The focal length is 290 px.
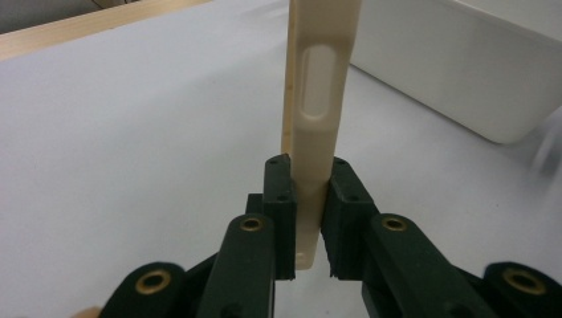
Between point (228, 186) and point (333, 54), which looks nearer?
point (333, 54)

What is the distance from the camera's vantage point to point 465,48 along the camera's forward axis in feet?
0.753

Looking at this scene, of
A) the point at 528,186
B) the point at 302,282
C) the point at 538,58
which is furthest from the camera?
the point at 528,186

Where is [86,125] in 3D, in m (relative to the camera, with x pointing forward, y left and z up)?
(0.232, 0.158, 0.028)

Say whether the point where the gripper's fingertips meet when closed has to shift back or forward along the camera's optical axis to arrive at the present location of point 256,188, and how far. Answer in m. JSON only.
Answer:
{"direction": "forward", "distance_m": 0.098}

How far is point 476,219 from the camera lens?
0.213 meters

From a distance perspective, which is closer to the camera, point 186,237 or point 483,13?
point 186,237

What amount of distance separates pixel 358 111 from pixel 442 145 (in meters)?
0.081

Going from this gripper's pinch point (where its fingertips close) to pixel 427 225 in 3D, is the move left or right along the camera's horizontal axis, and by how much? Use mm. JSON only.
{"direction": "right", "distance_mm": 95}

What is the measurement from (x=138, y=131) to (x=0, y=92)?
12.8 cm

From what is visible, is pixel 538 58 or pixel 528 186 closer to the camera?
pixel 538 58

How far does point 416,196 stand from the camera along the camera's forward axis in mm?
221

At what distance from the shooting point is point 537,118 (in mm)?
227

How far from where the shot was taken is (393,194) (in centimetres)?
22.1

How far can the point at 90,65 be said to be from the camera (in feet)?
0.920

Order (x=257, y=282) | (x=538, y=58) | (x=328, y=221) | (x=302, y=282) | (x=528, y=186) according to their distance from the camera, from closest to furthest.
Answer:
(x=257, y=282) < (x=328, y=221) < (x=302, y=282) < (x=538, y=58) < (x=528, y=186)

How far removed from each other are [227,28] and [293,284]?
1.019ft

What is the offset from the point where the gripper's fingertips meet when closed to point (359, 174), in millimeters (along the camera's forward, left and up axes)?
(117, -53, -4)

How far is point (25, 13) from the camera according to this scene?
1.485 meters

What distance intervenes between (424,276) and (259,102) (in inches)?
9.33

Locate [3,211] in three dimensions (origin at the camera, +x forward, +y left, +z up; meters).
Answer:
(0.179, 0.174, -0.033)

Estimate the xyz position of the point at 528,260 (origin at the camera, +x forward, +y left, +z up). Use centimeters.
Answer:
(19.5, -16.9, -6.9)

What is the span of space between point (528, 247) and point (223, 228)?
0.701 ft

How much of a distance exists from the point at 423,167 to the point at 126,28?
13.76 inches

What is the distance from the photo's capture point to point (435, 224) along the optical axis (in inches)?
8.13

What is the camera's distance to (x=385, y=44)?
0.902 feet

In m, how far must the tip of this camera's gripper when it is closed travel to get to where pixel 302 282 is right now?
0.089
